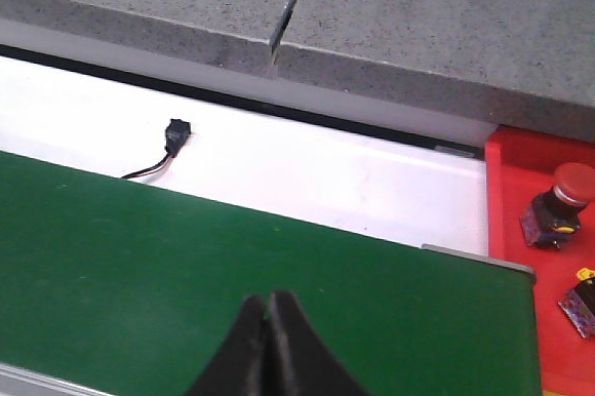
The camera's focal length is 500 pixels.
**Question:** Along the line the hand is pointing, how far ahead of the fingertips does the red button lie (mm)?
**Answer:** 276

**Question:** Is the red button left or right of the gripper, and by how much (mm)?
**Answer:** right by 235

